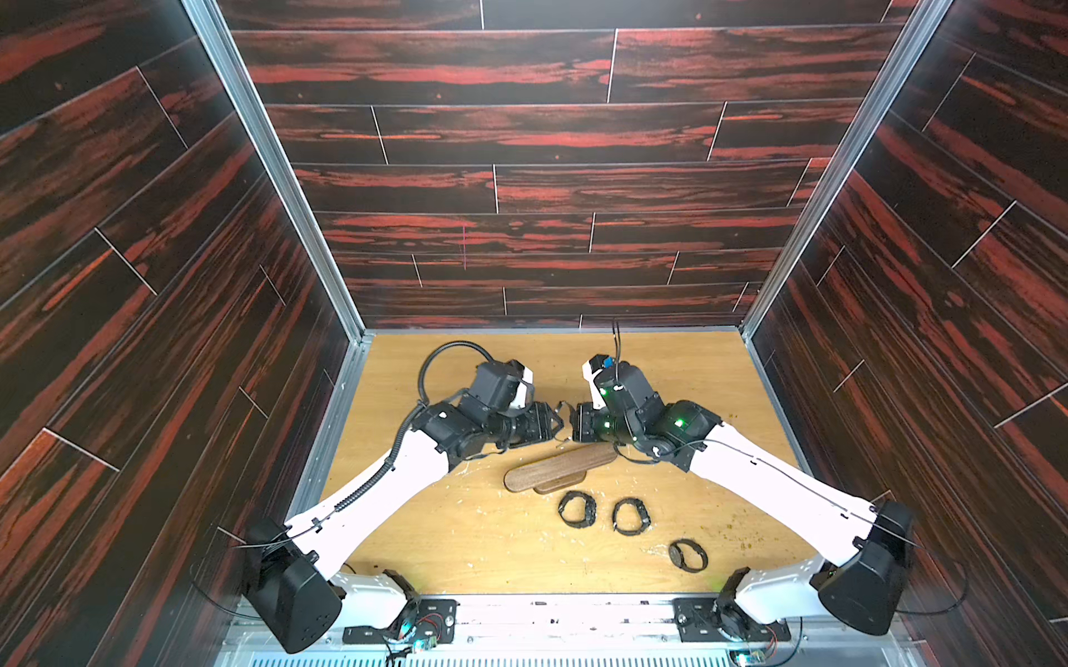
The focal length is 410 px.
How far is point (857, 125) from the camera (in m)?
0.799
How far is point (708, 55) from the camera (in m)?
0.719
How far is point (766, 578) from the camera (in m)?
0.596
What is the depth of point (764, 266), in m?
1.079
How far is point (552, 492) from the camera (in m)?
0.905
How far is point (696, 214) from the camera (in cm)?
95.1
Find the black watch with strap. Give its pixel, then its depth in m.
(646, 521), 0.838 m
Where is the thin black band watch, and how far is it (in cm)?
(676, 556), 80.8 cm
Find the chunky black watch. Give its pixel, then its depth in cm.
(590, 515), 84.0 cm
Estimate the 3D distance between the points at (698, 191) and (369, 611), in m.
1.010
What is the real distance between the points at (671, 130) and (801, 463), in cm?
83.1
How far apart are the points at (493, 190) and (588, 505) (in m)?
0.711
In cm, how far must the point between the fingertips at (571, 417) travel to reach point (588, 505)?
21.3
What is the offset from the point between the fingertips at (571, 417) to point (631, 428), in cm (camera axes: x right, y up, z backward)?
6.3, 0.7, 20.5
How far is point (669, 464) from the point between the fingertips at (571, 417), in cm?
27.0
